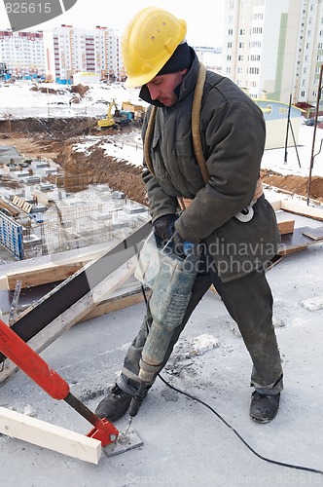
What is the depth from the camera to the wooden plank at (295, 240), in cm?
462.5
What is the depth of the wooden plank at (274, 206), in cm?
595.3
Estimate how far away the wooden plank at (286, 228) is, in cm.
480.9
